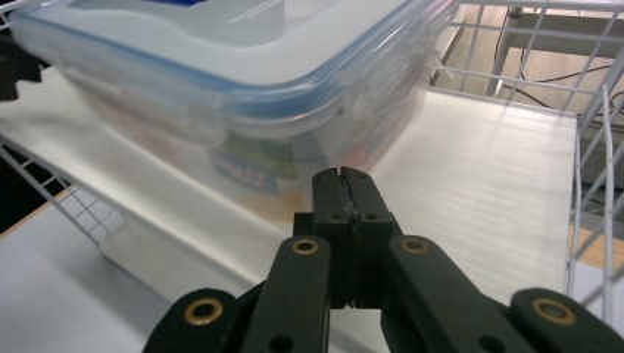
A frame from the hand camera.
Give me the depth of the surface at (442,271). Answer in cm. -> 6.1
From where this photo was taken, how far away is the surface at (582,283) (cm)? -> 30.6
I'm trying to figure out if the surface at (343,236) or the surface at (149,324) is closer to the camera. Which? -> surface at (343,236)
